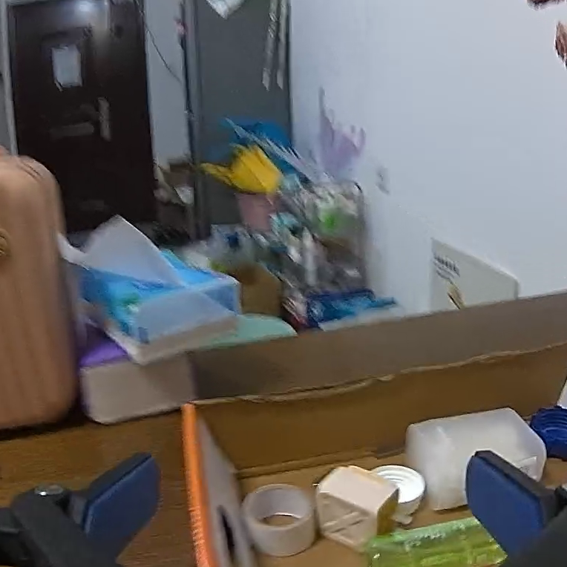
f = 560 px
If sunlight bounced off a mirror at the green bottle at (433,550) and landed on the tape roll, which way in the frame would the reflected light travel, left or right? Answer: left
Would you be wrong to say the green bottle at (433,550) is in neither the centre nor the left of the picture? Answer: no
